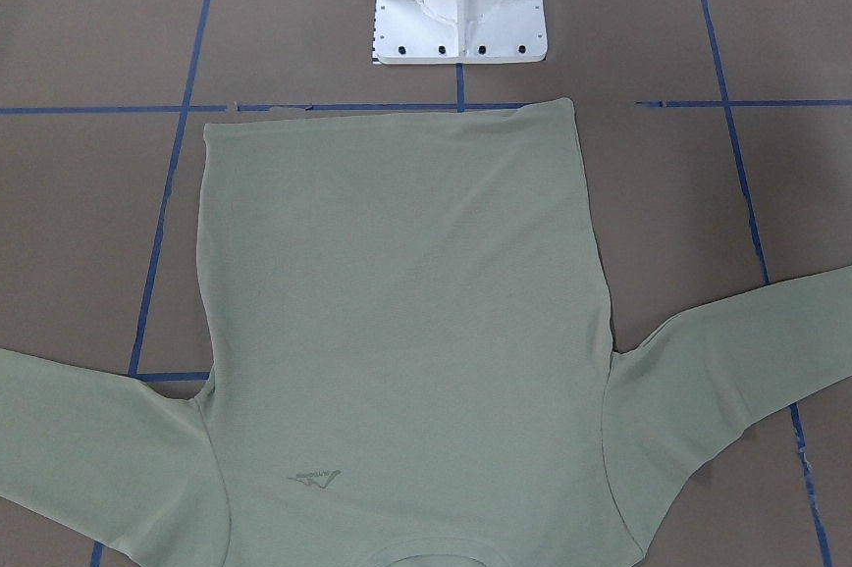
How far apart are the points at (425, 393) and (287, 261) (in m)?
0.256
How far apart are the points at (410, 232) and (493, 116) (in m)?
0.220
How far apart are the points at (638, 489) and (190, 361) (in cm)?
55.3
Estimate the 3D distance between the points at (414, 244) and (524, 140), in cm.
22.5
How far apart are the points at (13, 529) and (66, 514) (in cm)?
5.9
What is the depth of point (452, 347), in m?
0.837
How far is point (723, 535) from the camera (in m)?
0.763
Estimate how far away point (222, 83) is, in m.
1.001
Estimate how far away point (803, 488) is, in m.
0.786
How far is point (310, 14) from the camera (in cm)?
106.3
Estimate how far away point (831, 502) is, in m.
0.783
